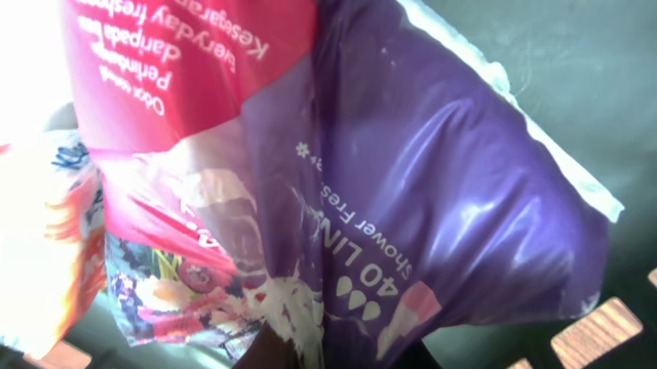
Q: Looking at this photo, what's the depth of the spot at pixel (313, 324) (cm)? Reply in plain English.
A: Looking through the camera, the spot at pixel (313, 324) is about 6.9 centimetres away.
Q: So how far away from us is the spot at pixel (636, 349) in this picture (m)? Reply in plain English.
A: The distance between the lens and the spot at pixel (636, 349) is 0.098 metres.
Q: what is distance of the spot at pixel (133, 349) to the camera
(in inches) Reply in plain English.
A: The range from the camera to the spot at pixel (133, 349) is 6.7 inches.
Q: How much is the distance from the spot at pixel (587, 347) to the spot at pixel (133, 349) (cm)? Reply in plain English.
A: Going straight from the spot at pixel (587, 347) to the spot at pixel (133, 349) covers 19.8 centimetres.
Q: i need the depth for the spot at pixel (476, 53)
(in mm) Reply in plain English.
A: In camera coordinates, the spot at pixel (476, 53) has a depth of 102 millimetres.
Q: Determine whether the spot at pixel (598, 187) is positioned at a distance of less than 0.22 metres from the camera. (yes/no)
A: yes
